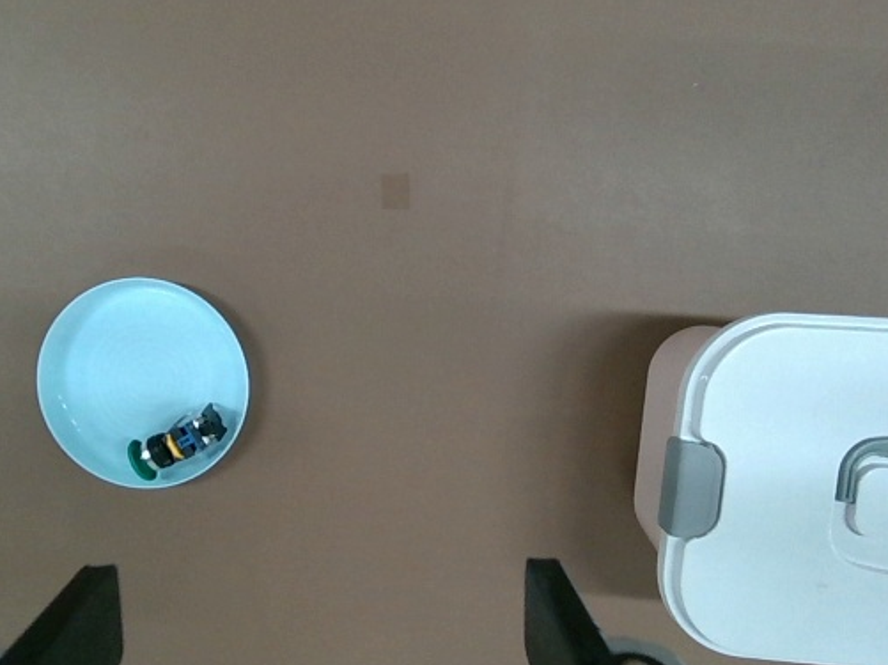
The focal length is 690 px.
Input: Moving the small black switch at pixel column 178, row 444 away from the photo's centre by pulling: which side is the puller on, right or left?
a) left
b) right
Output: a
Input: Which side of the small black switch at pixel column 178, row 444 is its near side to the gripper, right or left, as the camera sees it?
a) left
b) right
Output: b
